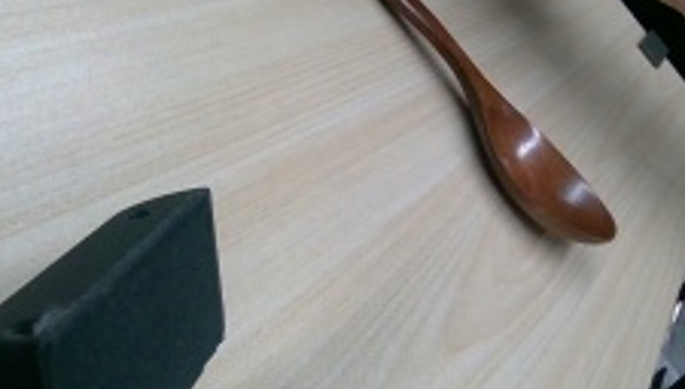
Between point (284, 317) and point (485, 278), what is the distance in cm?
7.3

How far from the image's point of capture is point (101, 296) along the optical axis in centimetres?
6.9

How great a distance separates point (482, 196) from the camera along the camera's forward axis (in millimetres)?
220

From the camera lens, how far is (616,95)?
33.7 cm

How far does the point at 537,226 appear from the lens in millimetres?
230

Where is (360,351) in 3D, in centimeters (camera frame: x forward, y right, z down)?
(16.1, 0.5, 3.8)

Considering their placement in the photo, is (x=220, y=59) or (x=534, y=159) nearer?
(x=220, y=59)

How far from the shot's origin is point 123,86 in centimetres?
16.2

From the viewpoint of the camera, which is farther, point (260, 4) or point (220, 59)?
point (260, 4)

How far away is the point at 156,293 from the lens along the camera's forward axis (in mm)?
79

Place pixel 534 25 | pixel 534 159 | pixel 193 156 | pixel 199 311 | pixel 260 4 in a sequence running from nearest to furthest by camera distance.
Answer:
pixel 199 311 < pixel 193 156 < pixel 260 4 < pixel 534 159 < pixel 534 25

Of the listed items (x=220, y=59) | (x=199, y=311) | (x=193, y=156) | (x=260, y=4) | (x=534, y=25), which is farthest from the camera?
(x=534, y=25)

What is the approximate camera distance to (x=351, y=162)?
19.3 centimetres

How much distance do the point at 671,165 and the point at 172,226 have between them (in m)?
0.318

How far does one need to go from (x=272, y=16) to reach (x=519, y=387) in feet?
0.435

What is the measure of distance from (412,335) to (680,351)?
54.72 inches

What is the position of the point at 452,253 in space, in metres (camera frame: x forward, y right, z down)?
(0.196, 0.033, 0.018)

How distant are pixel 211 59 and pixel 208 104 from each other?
0.016 meters

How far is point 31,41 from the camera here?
0.155m

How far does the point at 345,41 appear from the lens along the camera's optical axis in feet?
0.723

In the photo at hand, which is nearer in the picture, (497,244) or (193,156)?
(193,156)

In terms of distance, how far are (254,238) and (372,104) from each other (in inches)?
2.78

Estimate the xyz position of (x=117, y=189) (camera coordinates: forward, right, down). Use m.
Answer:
(0.148, -0.047, -0.001)
